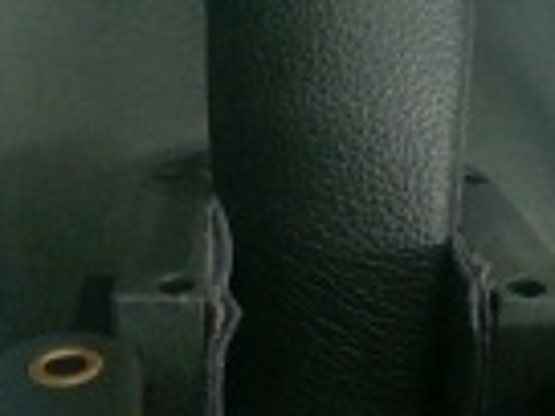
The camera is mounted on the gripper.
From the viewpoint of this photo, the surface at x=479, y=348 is 81 mm away.
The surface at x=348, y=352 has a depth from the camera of 90 mm.
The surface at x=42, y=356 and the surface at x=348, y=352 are 32 mm apart.
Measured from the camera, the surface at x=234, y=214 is 91 mm away.
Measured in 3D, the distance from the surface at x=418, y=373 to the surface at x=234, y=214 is 25 mm.
